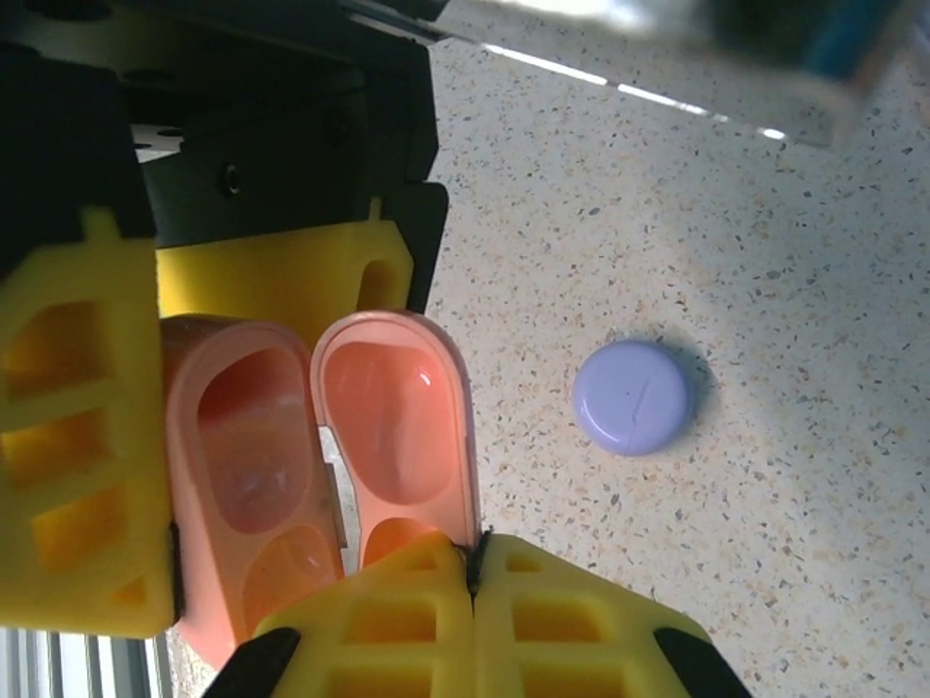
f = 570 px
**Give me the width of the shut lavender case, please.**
4.8 cm

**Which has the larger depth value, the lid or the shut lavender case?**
the shut lavender case

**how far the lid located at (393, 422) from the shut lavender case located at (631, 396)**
16.9 cm

